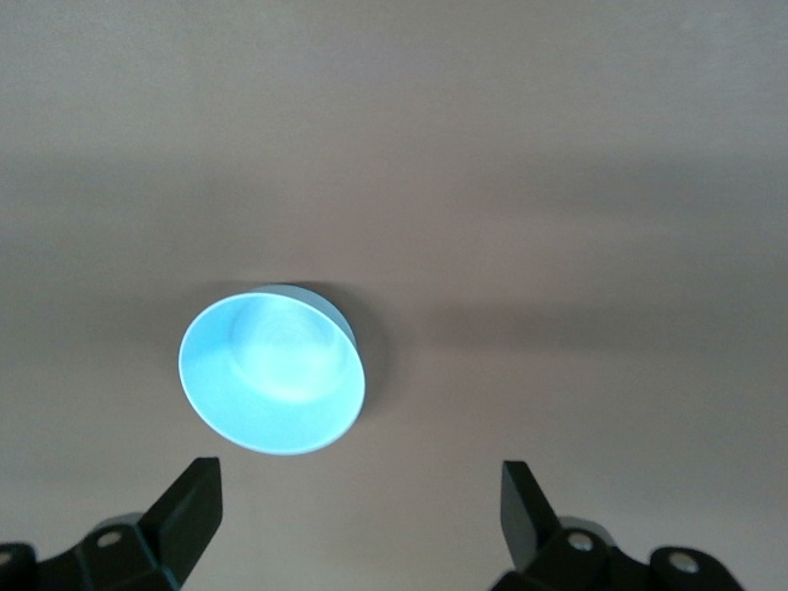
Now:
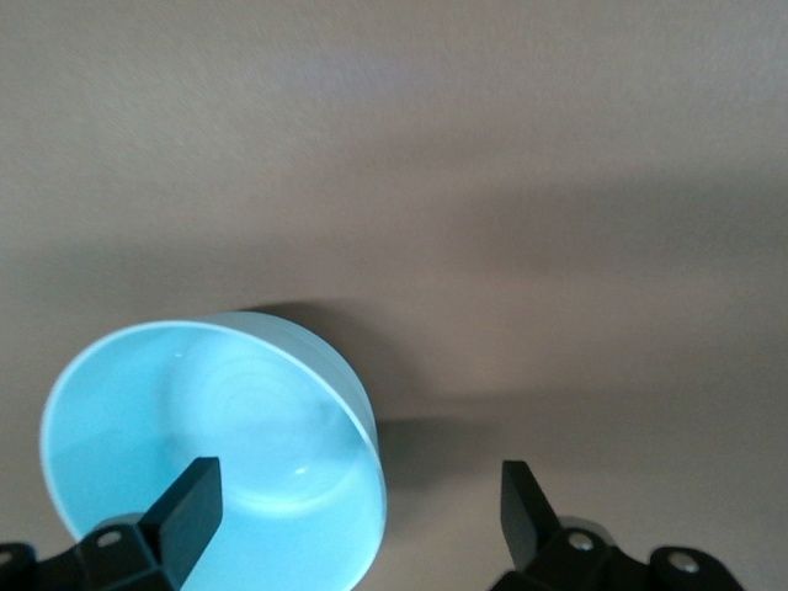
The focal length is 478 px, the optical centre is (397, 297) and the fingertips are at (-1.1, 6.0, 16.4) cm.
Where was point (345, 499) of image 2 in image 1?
[337, 392]
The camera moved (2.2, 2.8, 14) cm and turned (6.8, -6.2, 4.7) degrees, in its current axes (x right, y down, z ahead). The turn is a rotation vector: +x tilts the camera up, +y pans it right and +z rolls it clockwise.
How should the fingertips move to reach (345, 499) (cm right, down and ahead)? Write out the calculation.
Match in image 1: (337, 392)
Lens distortion: small
Corrected for the turn = (337, 392) rotated by (-6.8, 6.2, -4.7) degrees = (398, 454)
Disparity in x = 398 − 345 = 53 px
Pixels from centre = 398 − 397 = 1 px
Depth = (focal length × move right − pixels from centre × move ahead) ÷ disparity = (478 × 2.2 − 1 × 14) ÷ 53 = (1051.6 − 14) ÷ 53 = 1037.6 ÷ 53 = 19.6 cm
Right of the camera = (x − centre x) × depth ÷ focal length = (345 − 397) × 19.6 ÷ 478 = -2.1 cm
Down from the camera = (y − centre y) × depth ÷ focal length = (499 − 297) × 19.6 ÷ 478 = 8.3 cm
From the fingertips = (right, down, depth) − fingertips = (-2.1, 8.3, 19.6) − (-1.1, 6.0, 16.4) = (-1.0, 2.3, 3.2) cm
Between the fingers? no
